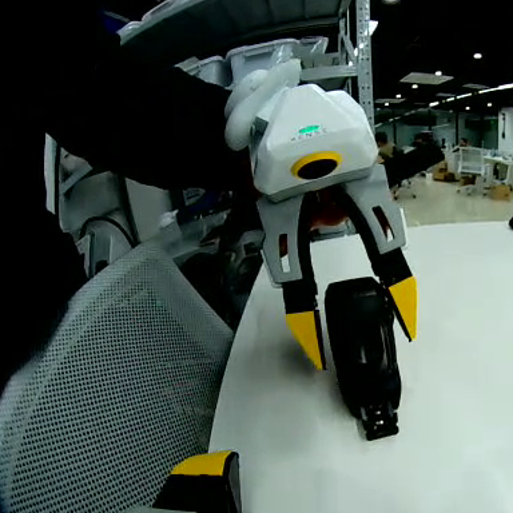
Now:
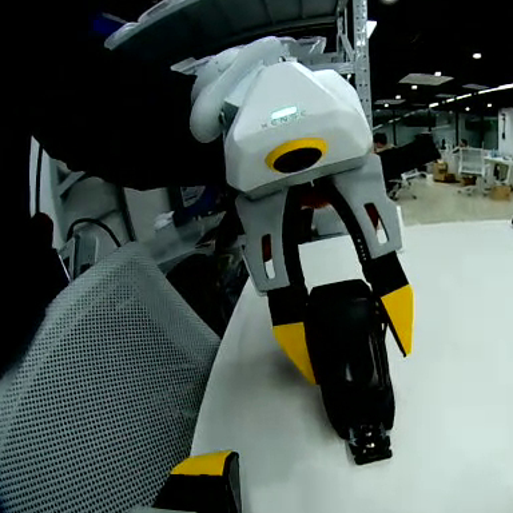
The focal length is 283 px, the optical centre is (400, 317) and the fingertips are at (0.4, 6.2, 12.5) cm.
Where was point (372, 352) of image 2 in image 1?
[382, 338]
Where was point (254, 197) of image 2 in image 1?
[276, 199]
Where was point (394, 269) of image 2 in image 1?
[400, 263]
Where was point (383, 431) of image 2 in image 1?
[391, 409]
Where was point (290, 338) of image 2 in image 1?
[302, 326]
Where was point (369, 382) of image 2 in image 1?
[380, 366]
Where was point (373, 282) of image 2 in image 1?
[381, 275]
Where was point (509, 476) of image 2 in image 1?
[506, 470]
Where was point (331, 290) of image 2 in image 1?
[348, 286]
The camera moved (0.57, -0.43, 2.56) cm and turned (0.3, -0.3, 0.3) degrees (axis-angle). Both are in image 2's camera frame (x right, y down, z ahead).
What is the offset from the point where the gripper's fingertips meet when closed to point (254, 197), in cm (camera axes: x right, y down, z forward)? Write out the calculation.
In image 1: (276, 199)
Lens distortion: too large to triangulate
Depth by eye: about 14.0 cm
Right of the camera: about -8.6 cm
Down from the camera: about -7.1 cm
Offset = (right, down, depth) - fingertips = (-8.6, -7.1, 14.0) - (0.4, 6.2, 12.5) = (-9.0, -13.3, 1.5) cm
Would the fingertips close on that exact spot? no
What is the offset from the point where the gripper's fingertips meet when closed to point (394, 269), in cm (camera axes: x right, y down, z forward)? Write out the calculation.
In image 1: (400, 263)
Lens distortion: small
Corrected for the turn = (400, 263) rotated by (-0.3, 0.3, -0.3) degrees = (401, 265)
Shift in x = 401 - 394 = 7 px, too small to triangulate
Depth by eye: about 17.2 cm
Right of the camera = (x - centre x) * depth / focal length = (394 - 400) * 17.2 / 283 = -0.4 cm
Down from the camera = (y - centre y) * depth / focal length = (269 - 317) * 17.2 / 283 = -2.9 cm
Offset = (right, down, depth) - fingertips = (-0.4, -2.9, 17.2) - (0.4, 6.2, 12.5) = (-0.8, -9.1, 4.7) cm
Would the fingertips close on that exact spot? no
